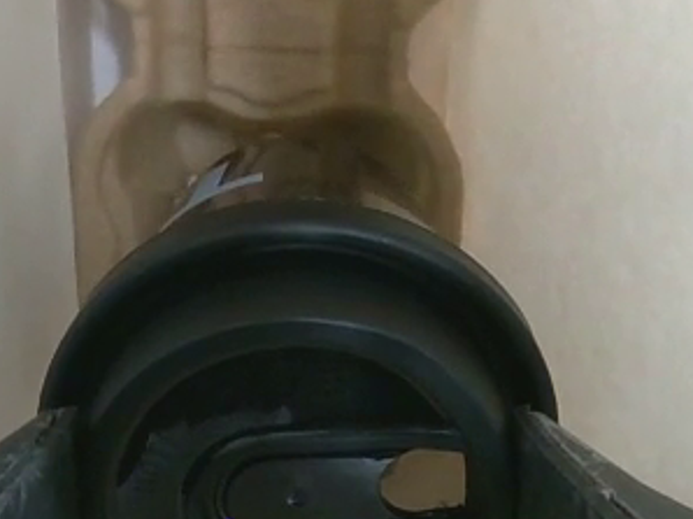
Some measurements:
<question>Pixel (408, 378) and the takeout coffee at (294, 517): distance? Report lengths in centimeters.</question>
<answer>3.2</answer>
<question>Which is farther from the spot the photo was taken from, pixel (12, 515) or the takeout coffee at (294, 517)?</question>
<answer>takeout coffee at (294, 517)</answer>
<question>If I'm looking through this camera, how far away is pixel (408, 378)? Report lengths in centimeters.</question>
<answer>12.9</answer>
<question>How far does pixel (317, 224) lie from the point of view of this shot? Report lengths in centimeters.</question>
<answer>13.4</answer>
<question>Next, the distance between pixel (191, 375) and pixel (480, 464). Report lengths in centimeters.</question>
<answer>4.4</answer>
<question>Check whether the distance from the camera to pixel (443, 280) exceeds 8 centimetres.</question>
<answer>Yes.</answer>
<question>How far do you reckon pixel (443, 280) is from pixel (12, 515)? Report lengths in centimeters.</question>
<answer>6.8</answer>
